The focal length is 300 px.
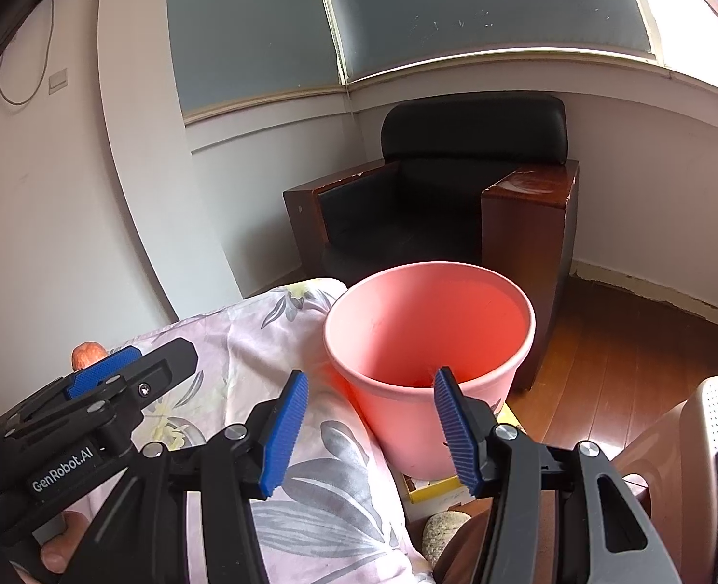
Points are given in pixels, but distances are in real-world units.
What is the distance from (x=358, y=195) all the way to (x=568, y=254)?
72.9cm

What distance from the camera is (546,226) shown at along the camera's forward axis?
0.475 m

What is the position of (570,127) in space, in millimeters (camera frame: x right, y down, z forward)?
(804, -644, 797)

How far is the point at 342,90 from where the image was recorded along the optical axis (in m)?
1.380

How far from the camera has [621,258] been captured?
35.30 inches

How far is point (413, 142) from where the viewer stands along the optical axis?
1136mm

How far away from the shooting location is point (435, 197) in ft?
3.588

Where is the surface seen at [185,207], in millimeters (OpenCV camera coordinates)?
(-609, -295, 884)

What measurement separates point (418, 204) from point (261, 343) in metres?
0.968

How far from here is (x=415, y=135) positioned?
1.118 m

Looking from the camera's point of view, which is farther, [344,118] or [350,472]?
[344,118]

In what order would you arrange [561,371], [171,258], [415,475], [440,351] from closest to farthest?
[415,475]
[440,351]
[561,371]
[171,258]

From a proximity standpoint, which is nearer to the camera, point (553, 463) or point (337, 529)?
point (553, 463)

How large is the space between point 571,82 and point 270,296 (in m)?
1.223

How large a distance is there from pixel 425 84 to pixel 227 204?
1.067 meters

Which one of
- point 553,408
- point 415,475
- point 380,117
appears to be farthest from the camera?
point 380,117

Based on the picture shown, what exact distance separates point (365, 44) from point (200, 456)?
178.2cm

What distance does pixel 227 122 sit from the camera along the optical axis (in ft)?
3.471

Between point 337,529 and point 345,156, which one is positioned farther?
point 345,156

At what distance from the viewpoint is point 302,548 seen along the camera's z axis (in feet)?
0.493

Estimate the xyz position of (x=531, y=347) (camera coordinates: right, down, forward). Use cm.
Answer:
(42.2, 13.5, 63.0)

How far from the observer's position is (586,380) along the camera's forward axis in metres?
0.672

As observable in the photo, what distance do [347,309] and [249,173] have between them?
3.818 feet
